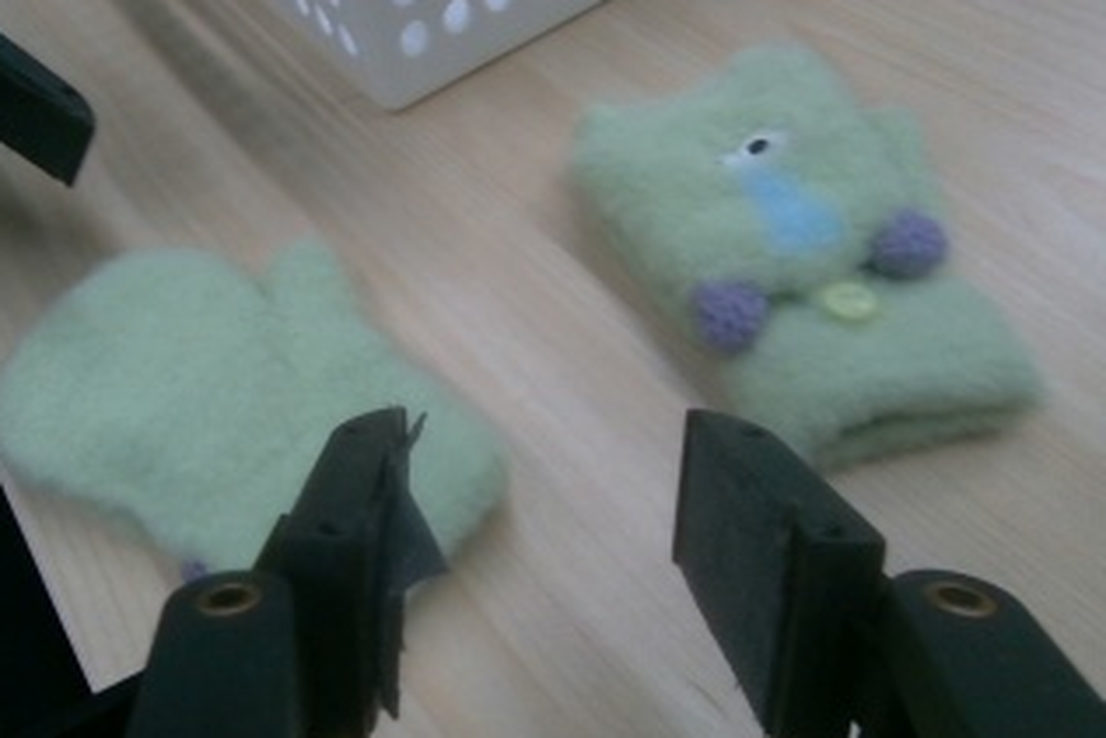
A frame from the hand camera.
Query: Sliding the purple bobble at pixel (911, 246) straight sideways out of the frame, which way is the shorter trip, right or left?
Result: Right
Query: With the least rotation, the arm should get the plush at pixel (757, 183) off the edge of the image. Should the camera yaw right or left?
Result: Left
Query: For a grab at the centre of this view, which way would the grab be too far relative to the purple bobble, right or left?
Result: Left
